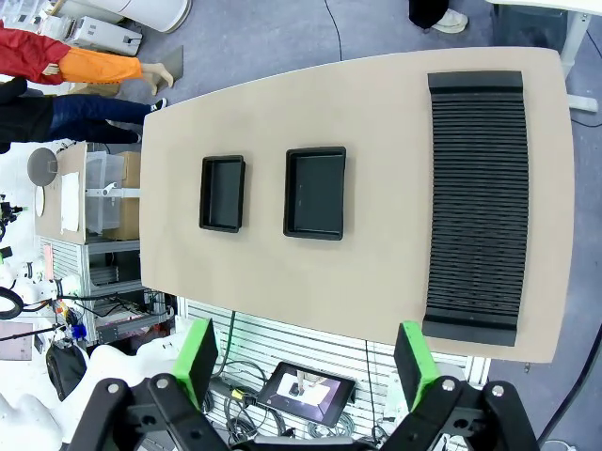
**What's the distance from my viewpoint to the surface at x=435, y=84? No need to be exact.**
53 cm, roughly.

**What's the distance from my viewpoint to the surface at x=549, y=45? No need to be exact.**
96 cm, roughly.

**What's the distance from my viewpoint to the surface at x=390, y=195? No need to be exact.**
64 cm, roughly.

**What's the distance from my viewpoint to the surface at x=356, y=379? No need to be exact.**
84 cm, roughly.

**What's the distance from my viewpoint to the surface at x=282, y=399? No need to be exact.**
84 cm, roughly.

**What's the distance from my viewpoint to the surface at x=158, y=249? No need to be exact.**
102 cm, roughly.

